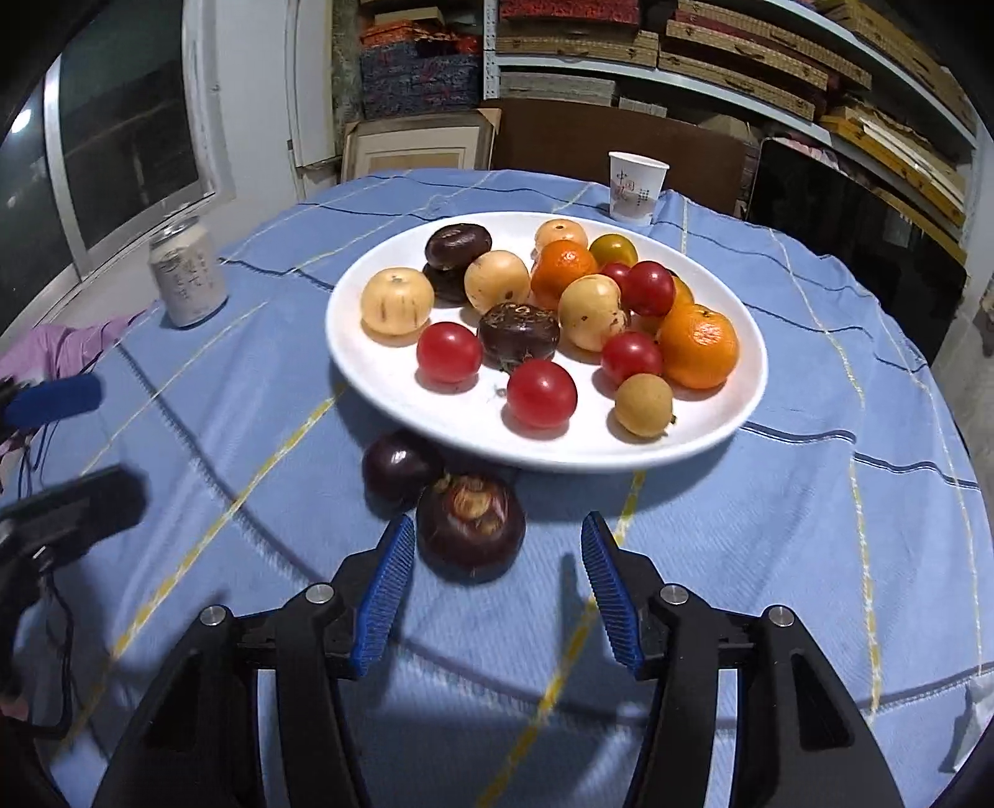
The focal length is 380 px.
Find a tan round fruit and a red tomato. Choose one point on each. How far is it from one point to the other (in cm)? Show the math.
Tan round fruit: at (643, 399), depth ≈ 15.4 cm
Red tomato: at (540, 388), depth ≈ 15.4 cm
Gap in the image plane ≈ 4.5 cm
Depth gap = 15.4 − 15.4 = 0.0 cm
Straight-line distance = √(gap in the image plane² + depth gap²) = √(4.5² + 0.0²) = 4.5 cm
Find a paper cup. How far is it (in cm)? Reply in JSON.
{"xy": [637, 178], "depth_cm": 34.7}
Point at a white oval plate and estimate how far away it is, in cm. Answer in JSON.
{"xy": [471, 419], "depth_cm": 17.2}
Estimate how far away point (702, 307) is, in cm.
17.4
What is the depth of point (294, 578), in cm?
12.9
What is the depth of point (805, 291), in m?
0.323
